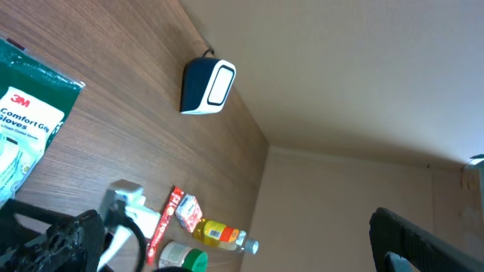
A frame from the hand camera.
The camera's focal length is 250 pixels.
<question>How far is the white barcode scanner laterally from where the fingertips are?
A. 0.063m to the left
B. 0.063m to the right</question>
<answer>A. 0.063m to the left</answer>
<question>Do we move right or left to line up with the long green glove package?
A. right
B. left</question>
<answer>B. left</answer>
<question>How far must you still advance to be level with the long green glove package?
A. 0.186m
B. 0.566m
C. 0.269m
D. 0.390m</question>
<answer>A. 0.186m</answer>
